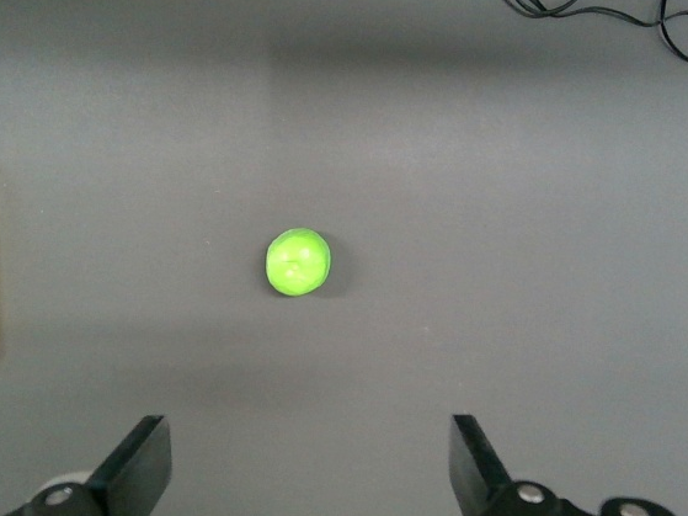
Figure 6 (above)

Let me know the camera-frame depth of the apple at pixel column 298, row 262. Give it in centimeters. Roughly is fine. Approx. 52 cm
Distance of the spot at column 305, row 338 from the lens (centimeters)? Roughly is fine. Approx. 60 cm
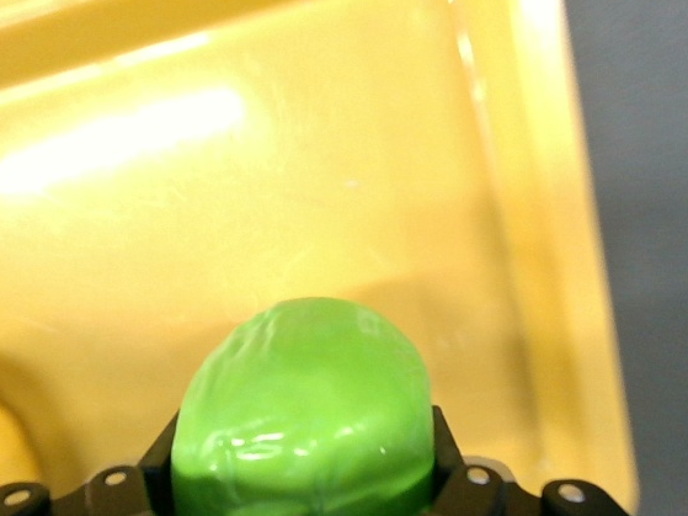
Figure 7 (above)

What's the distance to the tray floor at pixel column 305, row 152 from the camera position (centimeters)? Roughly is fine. Approx. 19 cm
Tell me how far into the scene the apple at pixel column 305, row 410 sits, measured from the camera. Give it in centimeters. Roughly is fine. Approx. 10 cm
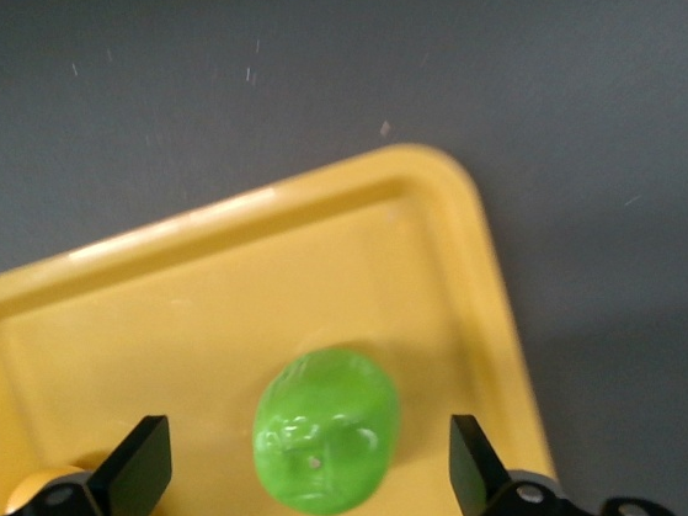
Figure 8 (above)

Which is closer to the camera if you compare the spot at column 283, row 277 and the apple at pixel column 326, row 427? The apple at pixel column 326, row 427
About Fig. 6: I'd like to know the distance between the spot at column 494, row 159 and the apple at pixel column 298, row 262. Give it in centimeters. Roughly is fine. Approx. 27 cm
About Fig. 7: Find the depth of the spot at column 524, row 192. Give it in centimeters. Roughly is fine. Approx. 18 cm
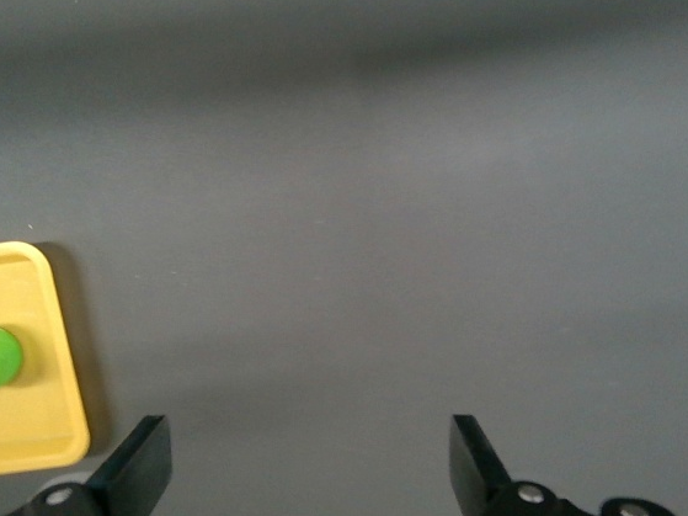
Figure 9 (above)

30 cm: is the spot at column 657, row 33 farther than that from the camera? Yep
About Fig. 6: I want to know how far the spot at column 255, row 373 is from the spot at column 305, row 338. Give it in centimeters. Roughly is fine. Approx. 8 cm
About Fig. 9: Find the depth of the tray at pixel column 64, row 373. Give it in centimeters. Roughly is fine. Approx. 52 cm
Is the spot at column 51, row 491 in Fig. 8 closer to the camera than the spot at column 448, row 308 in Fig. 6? Yep
